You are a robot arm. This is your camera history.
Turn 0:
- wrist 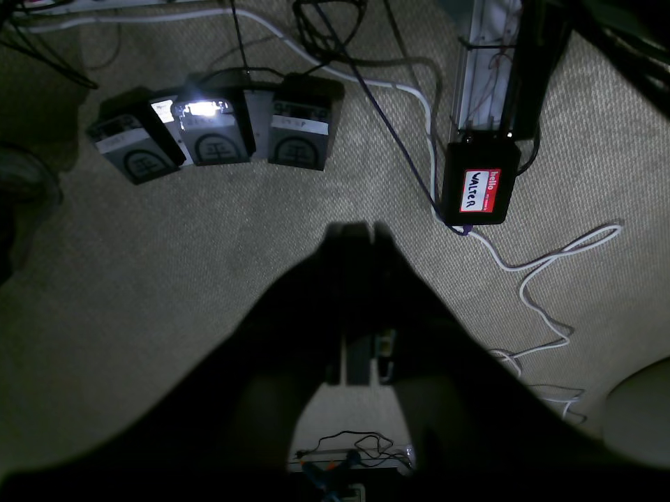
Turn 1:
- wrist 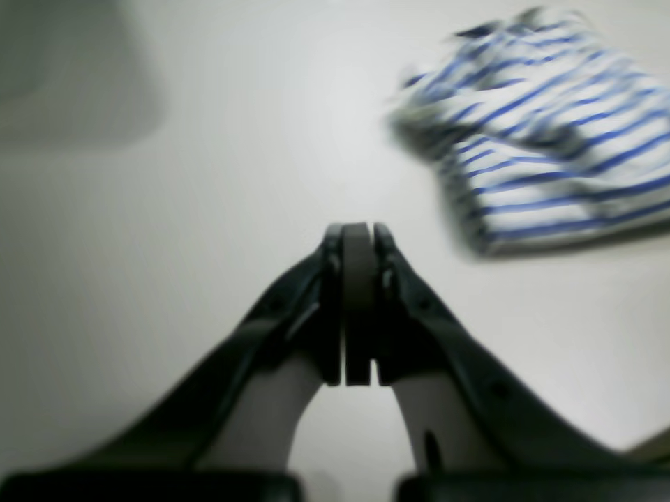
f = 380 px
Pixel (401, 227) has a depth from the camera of 242 mm.
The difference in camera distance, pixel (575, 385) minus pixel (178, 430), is 131 mm.
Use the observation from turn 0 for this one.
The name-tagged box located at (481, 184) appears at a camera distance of 524 mm.
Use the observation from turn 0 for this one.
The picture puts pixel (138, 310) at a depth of 828 mm.
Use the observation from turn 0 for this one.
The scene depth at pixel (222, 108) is 523 mm.
